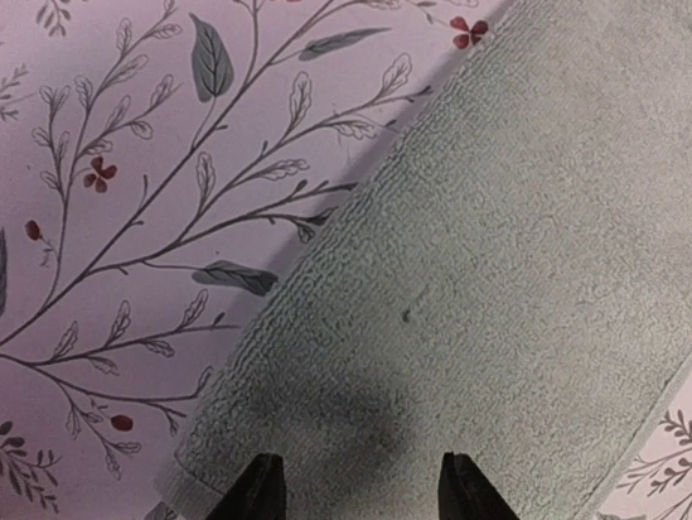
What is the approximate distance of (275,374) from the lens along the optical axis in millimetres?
119

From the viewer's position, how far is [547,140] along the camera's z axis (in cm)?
12.0

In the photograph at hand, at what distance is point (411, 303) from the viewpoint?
4.67 inches

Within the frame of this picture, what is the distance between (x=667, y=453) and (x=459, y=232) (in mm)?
119

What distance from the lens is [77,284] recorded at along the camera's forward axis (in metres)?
0.121

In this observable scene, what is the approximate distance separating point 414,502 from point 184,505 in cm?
7.4

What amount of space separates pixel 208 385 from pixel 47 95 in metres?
0.118

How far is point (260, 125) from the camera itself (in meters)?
0.122

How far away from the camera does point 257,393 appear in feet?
0.389

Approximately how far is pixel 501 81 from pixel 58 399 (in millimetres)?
180

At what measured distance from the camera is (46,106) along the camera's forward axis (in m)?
0.123

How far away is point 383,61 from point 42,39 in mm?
132

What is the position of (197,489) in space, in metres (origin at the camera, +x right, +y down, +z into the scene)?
(-0.048, 0.073, 0.118)

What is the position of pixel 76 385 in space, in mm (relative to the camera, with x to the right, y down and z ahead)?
(-90, 42, 120)

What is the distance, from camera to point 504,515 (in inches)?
2.53

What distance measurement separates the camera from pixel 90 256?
0.121 meters

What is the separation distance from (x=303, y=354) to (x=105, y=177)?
84mm

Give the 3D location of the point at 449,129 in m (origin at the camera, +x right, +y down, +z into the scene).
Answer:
(0.031, -0.039, 0.121)
